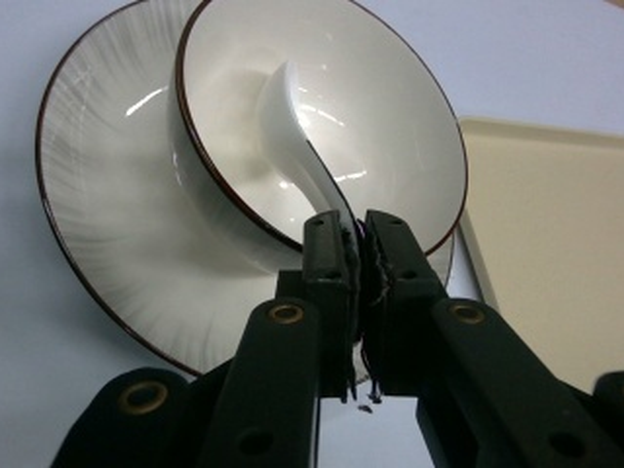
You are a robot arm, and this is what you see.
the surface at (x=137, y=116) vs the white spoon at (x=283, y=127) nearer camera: the white spoon at (x=283, y=127)
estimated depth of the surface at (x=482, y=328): 67 mm
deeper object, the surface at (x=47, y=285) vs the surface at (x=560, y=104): the surface at (x=560, y=104)
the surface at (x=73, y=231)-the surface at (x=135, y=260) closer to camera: the surface at (x=73, y=231)
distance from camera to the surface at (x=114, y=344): 150 mm
